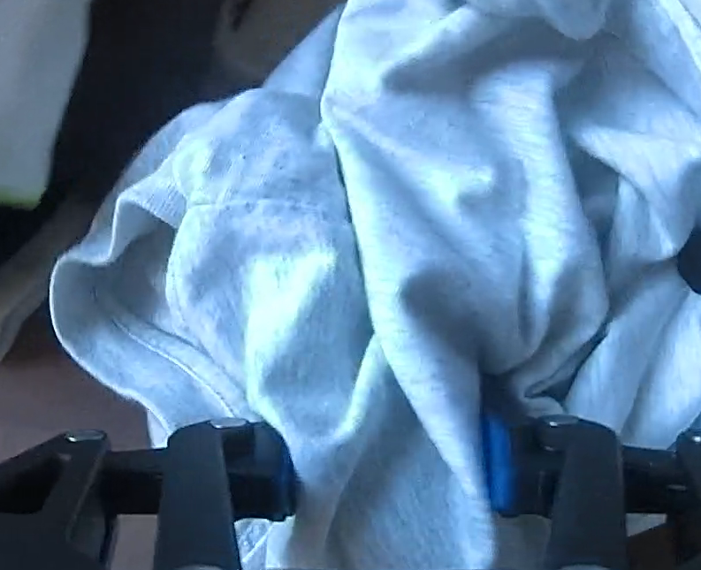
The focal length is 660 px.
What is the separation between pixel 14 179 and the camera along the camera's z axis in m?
0.211

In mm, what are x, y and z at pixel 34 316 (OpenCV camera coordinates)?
(-138, 14, 267)

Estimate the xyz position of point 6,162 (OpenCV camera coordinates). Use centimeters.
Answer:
(-12.0, -4.2, 20.7)

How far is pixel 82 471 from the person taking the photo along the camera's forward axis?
8.6 cm

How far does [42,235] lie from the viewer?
0.257 meters

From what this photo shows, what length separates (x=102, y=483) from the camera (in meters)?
0.088

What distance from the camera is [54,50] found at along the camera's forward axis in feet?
0.669

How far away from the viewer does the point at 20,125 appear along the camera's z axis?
205mm

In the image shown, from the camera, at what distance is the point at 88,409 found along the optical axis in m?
0.247

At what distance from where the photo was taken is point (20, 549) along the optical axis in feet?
0.211

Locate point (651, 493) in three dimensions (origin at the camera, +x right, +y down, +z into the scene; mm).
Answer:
(43, 30, 85)

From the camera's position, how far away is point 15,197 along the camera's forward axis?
0.214 meters
